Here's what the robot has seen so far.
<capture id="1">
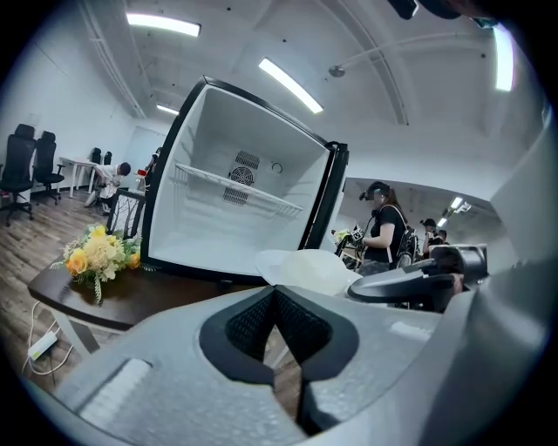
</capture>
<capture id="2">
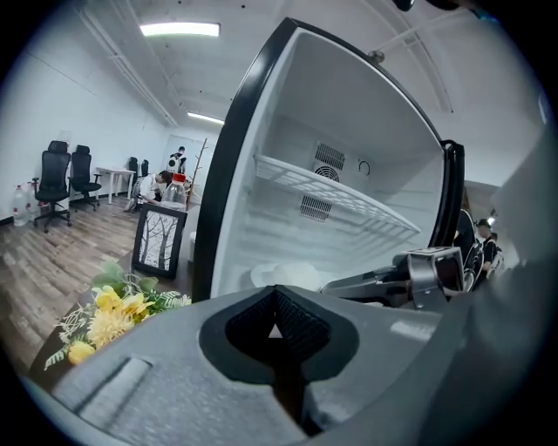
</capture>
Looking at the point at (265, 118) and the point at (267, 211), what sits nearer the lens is the point at (265, 118).
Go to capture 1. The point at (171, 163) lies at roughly 21.6 centimetres from the camera.
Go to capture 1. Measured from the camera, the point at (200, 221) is 44.0 centimetres away.
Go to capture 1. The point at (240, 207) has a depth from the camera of 49.6 centimetres.
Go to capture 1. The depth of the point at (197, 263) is 28.5 centimetres.
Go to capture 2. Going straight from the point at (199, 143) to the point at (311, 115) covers 446.9 centimetres.
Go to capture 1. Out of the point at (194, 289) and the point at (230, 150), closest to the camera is the point at (194, 289).
